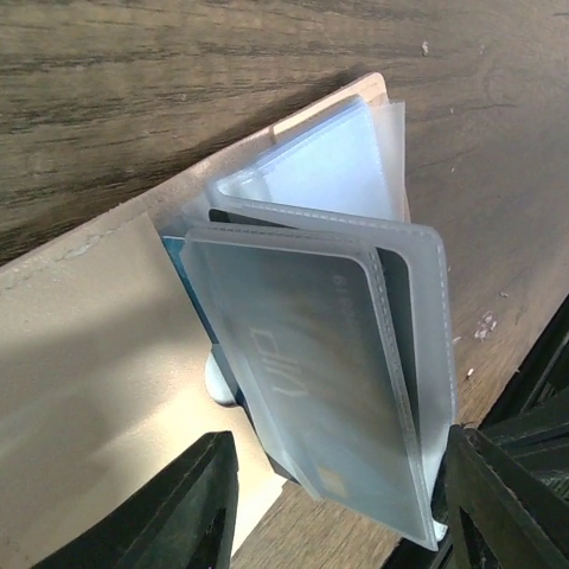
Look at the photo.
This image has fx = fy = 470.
Input: what sideways move puts the gripper in line with the holder seen at (61, 391)? Roughly is fine.
Output: Approximately 6 cm left.
Input: Estimate the distance between the fingertips and the cards seen at (311, 391). Roughly is fine.
Output: It measures 2 cm.
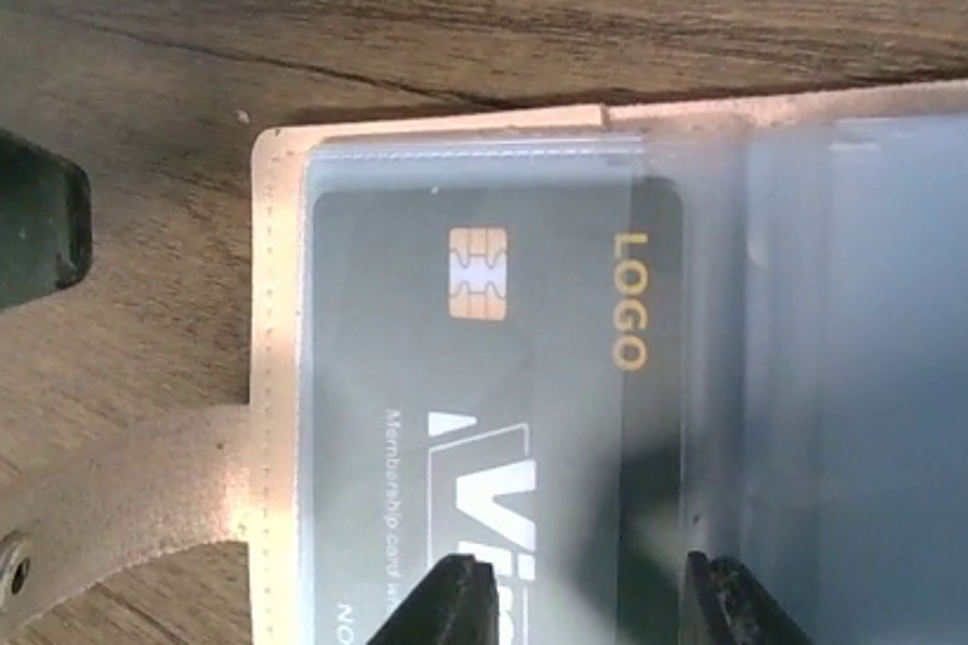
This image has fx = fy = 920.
Input: Estimate the distance between the fingertips and the dark credit card seen at (474, 422). Roughly is fine.
Output: It measures 3 cm.
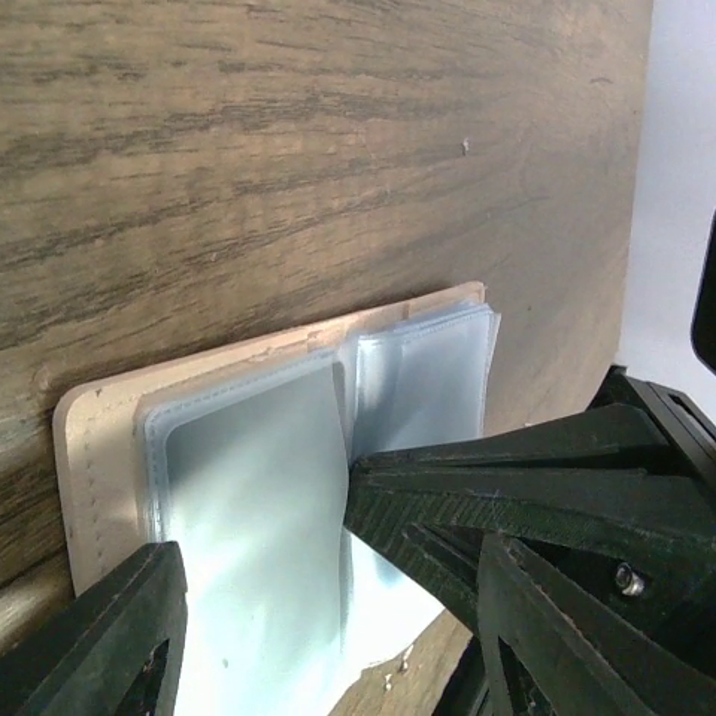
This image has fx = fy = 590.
Input: Estimate the distance between the fingertips and the tan sleeve seen at (99, 448). Roughly is fine.
Output: It measures 4 cm.
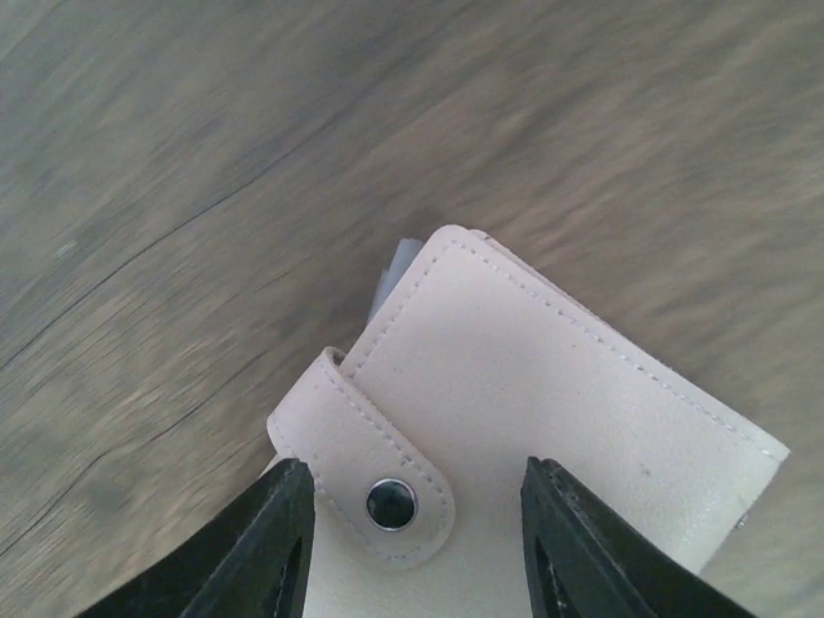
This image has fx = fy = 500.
Input: Estimate the distance between the fingertips and the tan card holder seen at (541, 425). Roughly is fine.
Output: It measures 3 cm.
